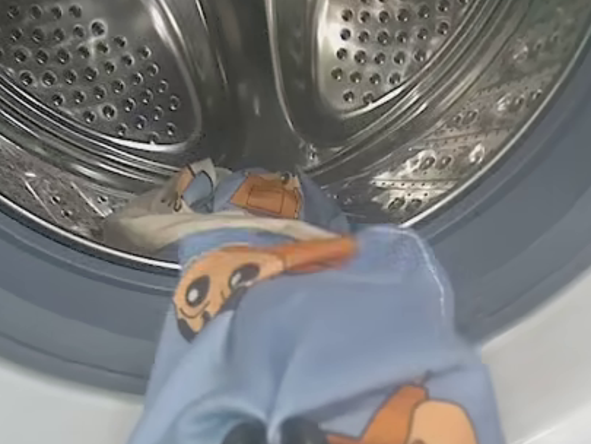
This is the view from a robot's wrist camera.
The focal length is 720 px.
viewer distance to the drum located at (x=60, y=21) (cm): 55.9
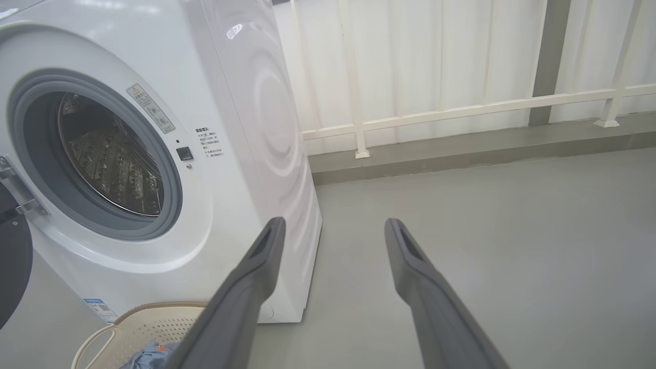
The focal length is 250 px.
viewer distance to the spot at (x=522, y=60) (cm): 106.1
